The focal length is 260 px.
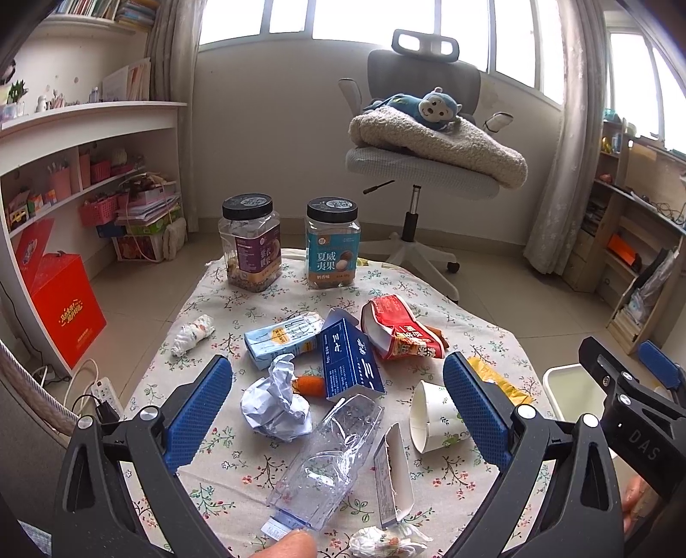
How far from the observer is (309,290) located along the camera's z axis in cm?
51.0

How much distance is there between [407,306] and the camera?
16.87 inches

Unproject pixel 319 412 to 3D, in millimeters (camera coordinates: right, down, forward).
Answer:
(-22, 156, 295)

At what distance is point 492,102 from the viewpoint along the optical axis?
99.0cm

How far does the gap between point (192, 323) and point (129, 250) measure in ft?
3.578

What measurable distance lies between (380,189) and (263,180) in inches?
23.71

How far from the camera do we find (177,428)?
0.062 m

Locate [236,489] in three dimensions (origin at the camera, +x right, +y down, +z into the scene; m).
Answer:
(-0.104, 0.210, 0.195)

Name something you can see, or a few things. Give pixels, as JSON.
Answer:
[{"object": "flattened clear bottle", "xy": [330, 459]}, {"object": "crumpled paper", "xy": [275, 408]}]

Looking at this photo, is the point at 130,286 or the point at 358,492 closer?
the point at 358,492

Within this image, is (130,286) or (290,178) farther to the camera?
(290,178)

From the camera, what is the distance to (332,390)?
0.280m

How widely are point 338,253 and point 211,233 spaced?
1.156m

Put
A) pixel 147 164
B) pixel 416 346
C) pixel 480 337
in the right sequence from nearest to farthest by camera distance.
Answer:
pixel 416 346 < pixel 480 337 < pixel 147 164

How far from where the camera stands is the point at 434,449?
237mm

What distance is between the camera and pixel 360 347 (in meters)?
0.336

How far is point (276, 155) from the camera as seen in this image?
118.0 cm

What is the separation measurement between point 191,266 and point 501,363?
1179mm
